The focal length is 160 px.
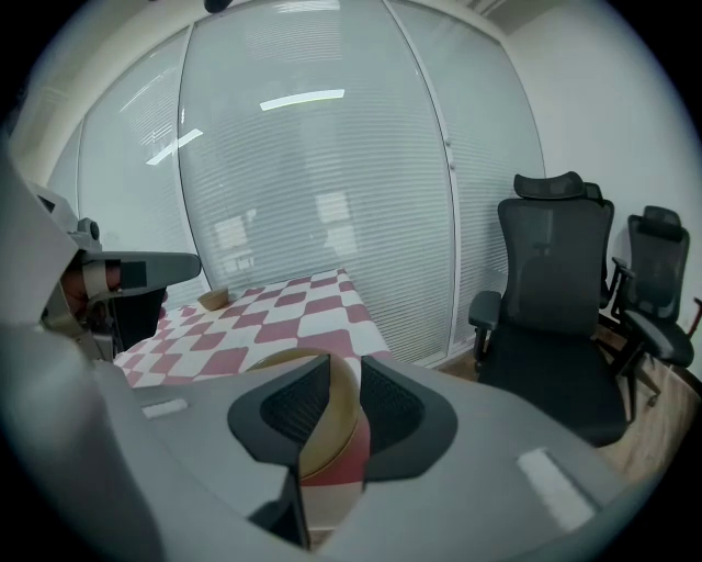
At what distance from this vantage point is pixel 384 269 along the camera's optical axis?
25.29 inches

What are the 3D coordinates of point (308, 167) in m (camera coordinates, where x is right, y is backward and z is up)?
(-0.136, -0.488, 0.362)

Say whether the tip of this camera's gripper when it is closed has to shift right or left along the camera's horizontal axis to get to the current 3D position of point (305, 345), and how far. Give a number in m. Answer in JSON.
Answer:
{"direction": "left", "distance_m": 0.058}

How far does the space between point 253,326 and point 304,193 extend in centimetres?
43.6

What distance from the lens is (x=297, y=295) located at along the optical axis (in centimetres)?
41.4

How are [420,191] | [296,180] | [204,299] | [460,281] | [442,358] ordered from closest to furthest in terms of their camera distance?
[204,299]
[296,180]
[420,191]
[460,281]
[442,358]

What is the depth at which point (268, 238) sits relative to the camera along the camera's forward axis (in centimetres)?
53.7

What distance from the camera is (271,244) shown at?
54.4cm

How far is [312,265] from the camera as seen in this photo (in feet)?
1.932

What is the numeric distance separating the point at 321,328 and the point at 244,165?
1.934 ft

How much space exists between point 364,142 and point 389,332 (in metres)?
0.787

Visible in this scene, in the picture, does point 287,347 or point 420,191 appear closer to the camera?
point 287,347

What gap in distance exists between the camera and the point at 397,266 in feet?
2.125

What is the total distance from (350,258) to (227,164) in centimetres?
56.3

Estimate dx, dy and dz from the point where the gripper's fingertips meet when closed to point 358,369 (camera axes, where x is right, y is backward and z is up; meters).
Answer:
(0.017, -0.069, -0.055)

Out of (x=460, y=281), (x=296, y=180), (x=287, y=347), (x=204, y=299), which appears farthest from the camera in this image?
(x=460, y=281)

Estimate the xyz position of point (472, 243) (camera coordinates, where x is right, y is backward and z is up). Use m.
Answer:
(0.584, -0.676, 0.156)

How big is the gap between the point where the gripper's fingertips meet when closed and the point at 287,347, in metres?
0.160

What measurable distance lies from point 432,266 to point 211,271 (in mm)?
908

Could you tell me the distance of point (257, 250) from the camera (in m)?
0.541

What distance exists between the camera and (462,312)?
0.801 meters

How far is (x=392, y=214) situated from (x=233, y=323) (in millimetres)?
598

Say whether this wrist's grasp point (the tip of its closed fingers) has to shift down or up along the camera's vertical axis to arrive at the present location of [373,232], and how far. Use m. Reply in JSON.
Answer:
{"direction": "up", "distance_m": 0.213}

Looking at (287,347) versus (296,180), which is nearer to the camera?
(287,347)

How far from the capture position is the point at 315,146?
0.468 metres

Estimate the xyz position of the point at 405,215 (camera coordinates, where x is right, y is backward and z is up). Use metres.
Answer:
(0.212, -0.591, 0.228)

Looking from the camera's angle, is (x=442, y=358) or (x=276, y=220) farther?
(x=442, y=358)
